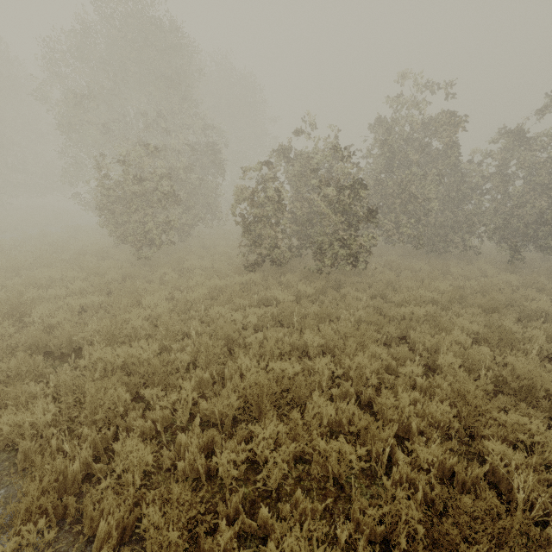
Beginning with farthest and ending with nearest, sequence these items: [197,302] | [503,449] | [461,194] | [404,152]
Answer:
[461,194] > [404,152] > [197,302] > [503,449]

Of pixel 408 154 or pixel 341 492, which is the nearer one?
pixel 341 492

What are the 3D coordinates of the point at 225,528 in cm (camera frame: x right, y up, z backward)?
(-49, -245, -269)

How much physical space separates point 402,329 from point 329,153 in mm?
5265

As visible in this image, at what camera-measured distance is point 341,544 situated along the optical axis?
2.71 meters

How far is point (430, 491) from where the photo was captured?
3350mm

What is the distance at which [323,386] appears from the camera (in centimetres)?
491

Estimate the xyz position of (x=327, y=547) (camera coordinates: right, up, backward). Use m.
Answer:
(0.48, -2.54, -2.58)

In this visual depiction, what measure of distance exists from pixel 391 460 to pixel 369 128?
44.9 ft

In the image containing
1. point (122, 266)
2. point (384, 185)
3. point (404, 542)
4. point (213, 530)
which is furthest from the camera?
point (384, 185)

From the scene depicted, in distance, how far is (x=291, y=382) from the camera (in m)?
4.78

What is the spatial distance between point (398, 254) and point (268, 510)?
1326 cm

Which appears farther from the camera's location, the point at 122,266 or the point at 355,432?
the point at 122,266

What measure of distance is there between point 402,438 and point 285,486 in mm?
1901

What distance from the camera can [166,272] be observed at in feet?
33.2

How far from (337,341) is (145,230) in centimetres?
847

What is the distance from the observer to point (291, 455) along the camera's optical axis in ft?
11.3

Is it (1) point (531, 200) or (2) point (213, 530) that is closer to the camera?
(2) point (213, 530)

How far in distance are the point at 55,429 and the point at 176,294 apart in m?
4.62

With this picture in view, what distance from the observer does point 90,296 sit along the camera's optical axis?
7586 mm

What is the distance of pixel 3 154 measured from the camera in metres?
22.9

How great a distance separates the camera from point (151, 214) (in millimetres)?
10711
